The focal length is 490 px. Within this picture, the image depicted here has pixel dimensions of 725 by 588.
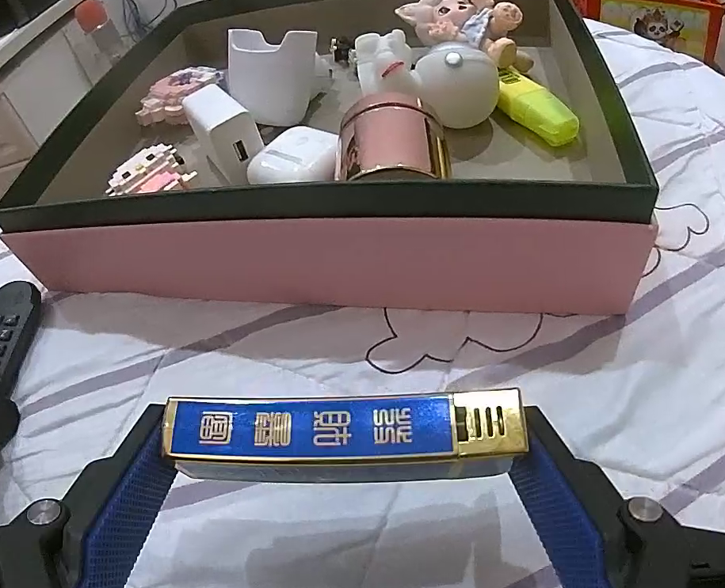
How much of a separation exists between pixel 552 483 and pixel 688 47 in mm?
1078

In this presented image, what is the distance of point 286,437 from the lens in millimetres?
97

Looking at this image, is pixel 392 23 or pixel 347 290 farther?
pixel 392 23

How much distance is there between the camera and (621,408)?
141 mm

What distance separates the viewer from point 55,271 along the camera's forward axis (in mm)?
212

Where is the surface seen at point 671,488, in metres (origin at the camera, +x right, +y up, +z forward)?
(0.096, -0.060, 0.121)

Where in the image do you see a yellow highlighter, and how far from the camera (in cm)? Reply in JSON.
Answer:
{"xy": [536, 108], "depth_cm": 21.4}

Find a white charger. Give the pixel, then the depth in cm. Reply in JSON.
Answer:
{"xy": [223, 135], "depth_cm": 21.4}

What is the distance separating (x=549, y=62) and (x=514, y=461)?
26.1cm

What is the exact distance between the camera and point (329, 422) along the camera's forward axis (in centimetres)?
9.8

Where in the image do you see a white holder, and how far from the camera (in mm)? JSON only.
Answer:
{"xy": [269, 76], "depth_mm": 235}

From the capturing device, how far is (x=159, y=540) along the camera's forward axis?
0.463 feet

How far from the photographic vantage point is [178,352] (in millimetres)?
189

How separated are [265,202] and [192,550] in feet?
0.386

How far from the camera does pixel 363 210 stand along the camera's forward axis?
14.8 cm

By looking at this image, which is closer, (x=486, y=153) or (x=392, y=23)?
(x=486, y=153)

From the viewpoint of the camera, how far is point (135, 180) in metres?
0.223

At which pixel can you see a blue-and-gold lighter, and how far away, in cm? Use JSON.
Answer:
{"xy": [342, 430], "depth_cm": 9.7}

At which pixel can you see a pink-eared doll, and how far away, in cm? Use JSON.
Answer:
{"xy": [461, 20], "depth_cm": 24.7}

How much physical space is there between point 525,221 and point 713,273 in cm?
9.9

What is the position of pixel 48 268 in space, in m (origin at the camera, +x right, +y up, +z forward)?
(-0.158, 0.012, 0.210)

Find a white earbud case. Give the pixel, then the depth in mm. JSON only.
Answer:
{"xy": [292, 155], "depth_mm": 213}

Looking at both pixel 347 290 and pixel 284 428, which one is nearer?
pixel 284 428
